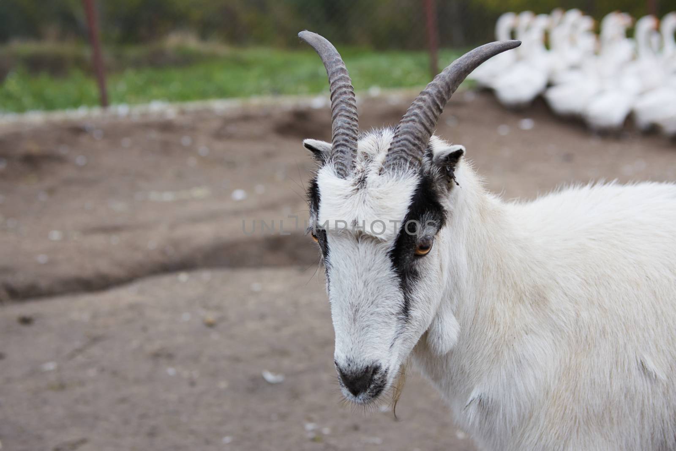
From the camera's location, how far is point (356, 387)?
2.17 m

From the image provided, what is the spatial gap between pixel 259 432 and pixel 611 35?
10.0 metres

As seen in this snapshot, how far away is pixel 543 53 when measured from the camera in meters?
11.0

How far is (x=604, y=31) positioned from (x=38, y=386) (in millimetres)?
10749

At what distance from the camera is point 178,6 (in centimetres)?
1553

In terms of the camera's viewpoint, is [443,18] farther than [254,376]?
Yes

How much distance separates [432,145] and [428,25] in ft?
27.8

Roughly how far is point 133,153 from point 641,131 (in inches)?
307

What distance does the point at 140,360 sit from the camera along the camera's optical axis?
474 cm

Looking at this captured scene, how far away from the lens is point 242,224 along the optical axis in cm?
659

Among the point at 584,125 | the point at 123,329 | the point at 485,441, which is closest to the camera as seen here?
the point at 485,441

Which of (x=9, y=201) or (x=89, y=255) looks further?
(x=9, y=201)

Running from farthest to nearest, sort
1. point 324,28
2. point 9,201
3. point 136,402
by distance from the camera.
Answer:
point 324,28 > point 9,201 > point 136,402

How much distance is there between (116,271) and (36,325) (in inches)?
38.4

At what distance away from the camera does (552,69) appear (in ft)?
35.0

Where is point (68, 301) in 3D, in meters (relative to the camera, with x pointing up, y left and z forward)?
(-0.70, 2.47, 5.56)

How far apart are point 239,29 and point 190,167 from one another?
8231 millimetres

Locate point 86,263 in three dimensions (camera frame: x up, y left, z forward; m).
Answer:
(-0.38, 2.47, 5.97)

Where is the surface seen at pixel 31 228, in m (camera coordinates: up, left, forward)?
(-0.04, 3.39, 6.71)

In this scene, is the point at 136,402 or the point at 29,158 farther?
the point at 29,158

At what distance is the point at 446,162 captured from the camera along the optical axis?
2264 mm

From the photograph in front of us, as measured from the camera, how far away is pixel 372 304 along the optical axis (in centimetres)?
218

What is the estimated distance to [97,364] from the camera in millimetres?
4703
